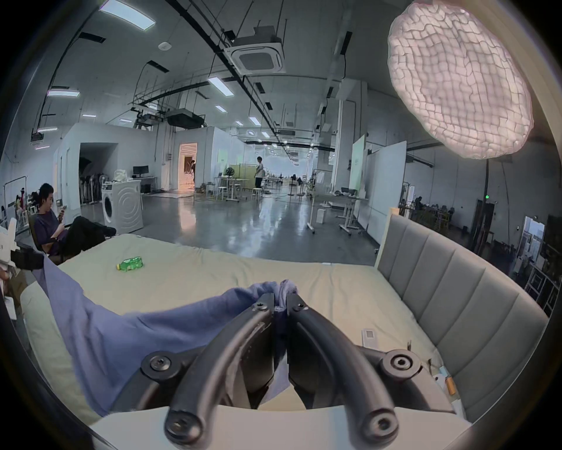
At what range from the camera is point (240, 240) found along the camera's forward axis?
8.048ft

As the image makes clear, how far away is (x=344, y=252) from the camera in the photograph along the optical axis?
233.1cm

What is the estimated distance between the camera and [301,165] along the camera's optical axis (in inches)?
278.18

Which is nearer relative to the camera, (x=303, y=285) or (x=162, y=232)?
(x=303, y=285)

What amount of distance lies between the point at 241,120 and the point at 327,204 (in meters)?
5.465

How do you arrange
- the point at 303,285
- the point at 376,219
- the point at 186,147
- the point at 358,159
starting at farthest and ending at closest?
the point at 186,147 > the point at 358,159 > the point at 376,219 > the point at 303,285

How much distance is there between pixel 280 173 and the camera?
279.76 inches

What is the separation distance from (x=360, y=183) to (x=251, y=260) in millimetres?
3251

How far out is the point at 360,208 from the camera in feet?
12.489

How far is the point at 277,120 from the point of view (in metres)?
7.104

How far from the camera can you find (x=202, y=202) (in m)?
4.954

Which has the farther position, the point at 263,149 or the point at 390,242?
the point at 263,149

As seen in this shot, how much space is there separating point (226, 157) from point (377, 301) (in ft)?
25.907

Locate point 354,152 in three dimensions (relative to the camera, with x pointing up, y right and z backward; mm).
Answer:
(1908, 1926, -3811)

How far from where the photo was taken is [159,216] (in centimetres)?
316.6

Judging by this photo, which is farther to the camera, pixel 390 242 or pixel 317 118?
pixel 317 118

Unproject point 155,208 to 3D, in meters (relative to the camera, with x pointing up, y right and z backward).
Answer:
(0.477, -3.511, -3.774)

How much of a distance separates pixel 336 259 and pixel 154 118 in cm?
846.7

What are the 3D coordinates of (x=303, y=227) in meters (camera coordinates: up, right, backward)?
(-0.051, 0.444, -3.352)

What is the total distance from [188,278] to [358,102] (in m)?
6.945

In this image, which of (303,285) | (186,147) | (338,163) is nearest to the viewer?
(303,285)

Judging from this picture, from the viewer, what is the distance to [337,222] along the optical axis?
4010 millimetres

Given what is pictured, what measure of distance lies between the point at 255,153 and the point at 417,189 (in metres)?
8.321
